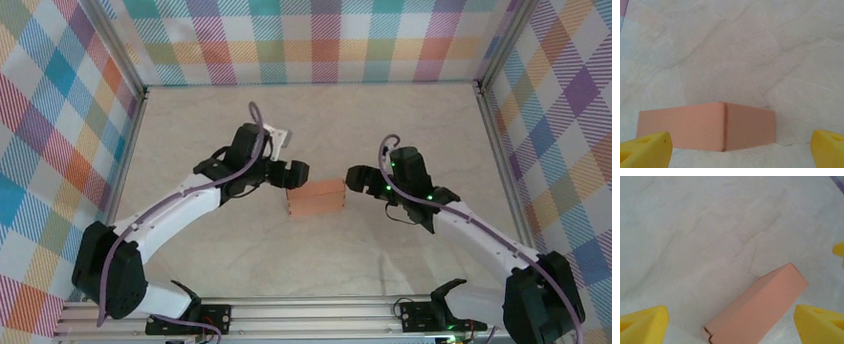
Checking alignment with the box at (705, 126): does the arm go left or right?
left
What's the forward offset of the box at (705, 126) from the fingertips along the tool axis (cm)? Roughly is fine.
5
